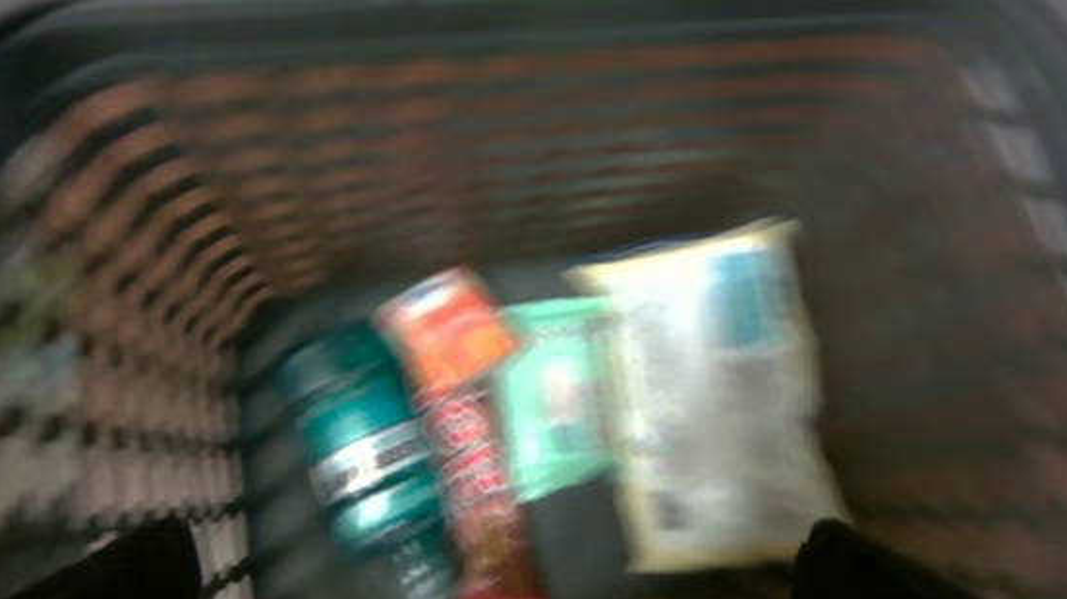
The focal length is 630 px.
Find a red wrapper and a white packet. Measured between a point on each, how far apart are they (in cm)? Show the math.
Red wrapper: at (459, 439), depth ≈ 40.2 cm
White packet: at (710, 402), depth ≈ 40.2 cm
Offset in the image plane ≈ 16.3 cm
Depth offset = 40.2 − 40.2 = 0.0 cm
Distance = √(offset in the image plane² + depth offset²) = √(16.3² + 0.0²) = 16.3 cm
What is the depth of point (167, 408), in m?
0.312
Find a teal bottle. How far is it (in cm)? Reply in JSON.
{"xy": [354, 458], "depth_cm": 37.7}
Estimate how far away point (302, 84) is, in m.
0.234
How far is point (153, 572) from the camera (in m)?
0.084
